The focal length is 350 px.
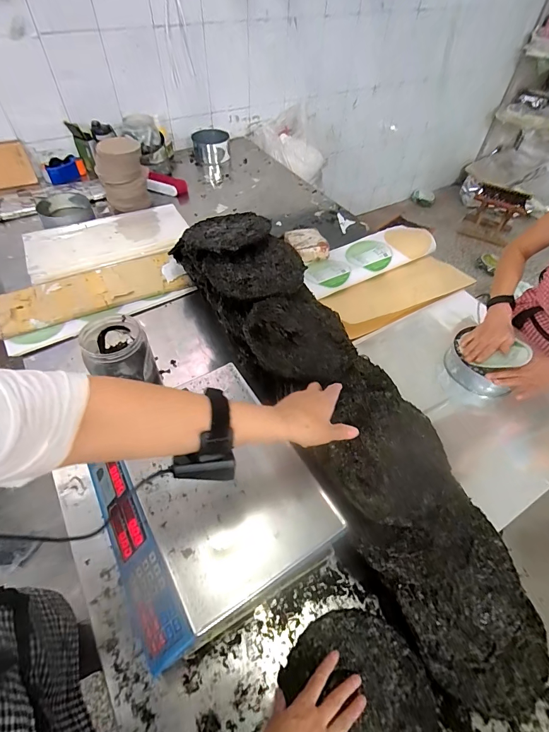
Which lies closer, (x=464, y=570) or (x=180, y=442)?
(x=180, y=442)

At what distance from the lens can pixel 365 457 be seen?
0.51m

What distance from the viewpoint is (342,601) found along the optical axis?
0.59m

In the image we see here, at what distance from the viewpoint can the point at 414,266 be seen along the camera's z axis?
1.15 metres

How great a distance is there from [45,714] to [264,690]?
0.30m

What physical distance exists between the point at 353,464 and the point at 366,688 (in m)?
0.31

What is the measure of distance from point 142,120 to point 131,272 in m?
0.77

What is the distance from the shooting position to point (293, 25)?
65.77 inches

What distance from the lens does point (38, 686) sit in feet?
1.63

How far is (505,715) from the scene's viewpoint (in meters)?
0.47

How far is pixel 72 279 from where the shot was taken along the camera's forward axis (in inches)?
39.99

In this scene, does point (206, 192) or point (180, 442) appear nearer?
point (180, 442)

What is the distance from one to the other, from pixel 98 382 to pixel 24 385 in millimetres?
58

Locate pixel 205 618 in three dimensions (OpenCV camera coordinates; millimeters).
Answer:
(-81, 295, 413)

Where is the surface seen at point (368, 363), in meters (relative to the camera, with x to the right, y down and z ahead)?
(0.171, -0.005, 0.640)

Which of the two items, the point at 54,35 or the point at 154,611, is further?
the point at 54,35

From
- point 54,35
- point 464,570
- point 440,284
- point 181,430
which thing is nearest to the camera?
point 181,430

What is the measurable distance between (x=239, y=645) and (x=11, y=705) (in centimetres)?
29.1

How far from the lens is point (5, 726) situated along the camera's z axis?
37.5cm

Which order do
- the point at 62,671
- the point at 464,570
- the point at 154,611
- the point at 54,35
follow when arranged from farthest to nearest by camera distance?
the point at 54,35, the point at 62,671, the point at 464,570, the point at 154,611

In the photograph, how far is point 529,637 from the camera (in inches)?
20.59

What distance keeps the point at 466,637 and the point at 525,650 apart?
10.8cm

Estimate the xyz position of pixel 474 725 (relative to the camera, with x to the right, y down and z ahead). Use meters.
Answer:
(0.285, 0.513, 0.505)
